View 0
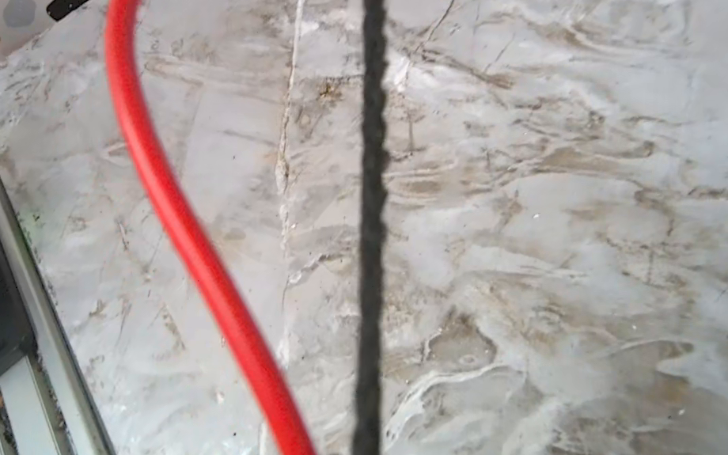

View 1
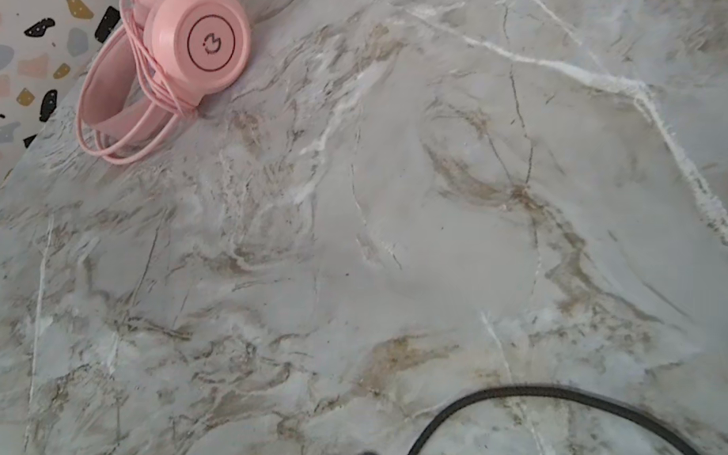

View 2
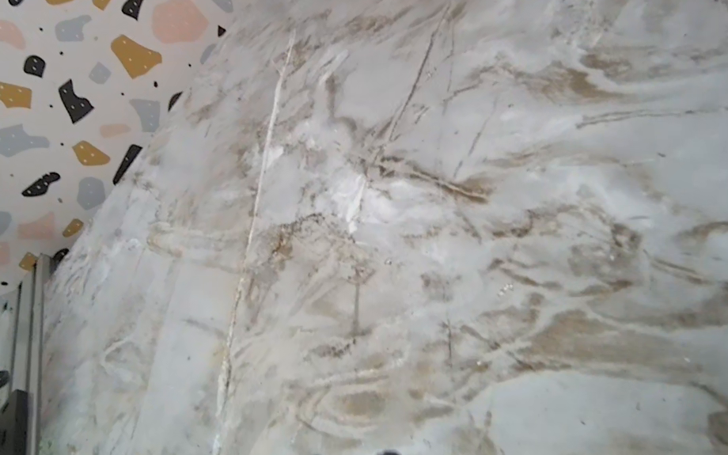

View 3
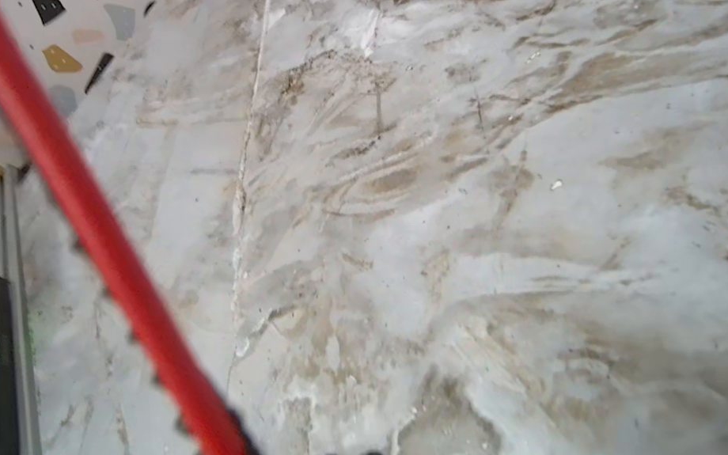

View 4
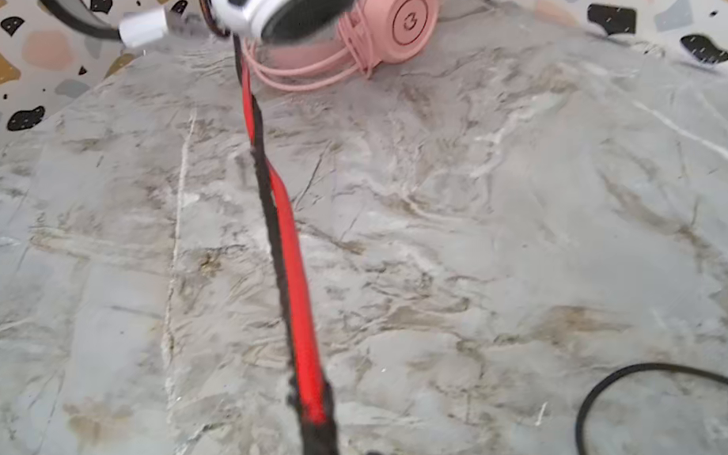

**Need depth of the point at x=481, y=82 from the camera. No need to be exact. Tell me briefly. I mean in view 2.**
Its depth is about 266 mm.

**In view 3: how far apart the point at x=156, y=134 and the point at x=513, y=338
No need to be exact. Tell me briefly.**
About 326 mm, straight-line.

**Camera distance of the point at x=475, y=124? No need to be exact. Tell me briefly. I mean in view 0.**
365 mm, roughly.

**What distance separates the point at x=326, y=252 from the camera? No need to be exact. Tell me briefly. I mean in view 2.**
Around 291 mm.

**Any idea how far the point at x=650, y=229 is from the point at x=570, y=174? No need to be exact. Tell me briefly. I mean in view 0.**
About 53 mm.

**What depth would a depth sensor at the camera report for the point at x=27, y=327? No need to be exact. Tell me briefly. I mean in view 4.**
Around 461 mm.

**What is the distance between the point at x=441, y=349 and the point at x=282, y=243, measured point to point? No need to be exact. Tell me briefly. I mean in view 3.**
About 103 mm.

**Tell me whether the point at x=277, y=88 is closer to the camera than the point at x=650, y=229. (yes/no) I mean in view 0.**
no

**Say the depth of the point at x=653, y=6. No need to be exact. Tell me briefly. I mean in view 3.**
193 mm or so.

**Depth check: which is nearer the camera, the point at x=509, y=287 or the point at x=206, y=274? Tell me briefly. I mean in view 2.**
It's the point at x=509, y=287.

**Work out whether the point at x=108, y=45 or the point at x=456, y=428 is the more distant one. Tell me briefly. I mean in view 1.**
The farther one is the point at x=108, y=45.

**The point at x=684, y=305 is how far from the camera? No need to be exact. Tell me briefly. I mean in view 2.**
Estimated at 167 mm.

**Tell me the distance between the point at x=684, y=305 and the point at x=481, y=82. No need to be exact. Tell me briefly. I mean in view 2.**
About 140 mm, straight-line.

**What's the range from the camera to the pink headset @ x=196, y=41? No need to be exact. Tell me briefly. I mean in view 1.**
490 mm, roughly.

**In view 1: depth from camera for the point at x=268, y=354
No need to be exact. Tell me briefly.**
Roughly 382 mm from the viewpoint.

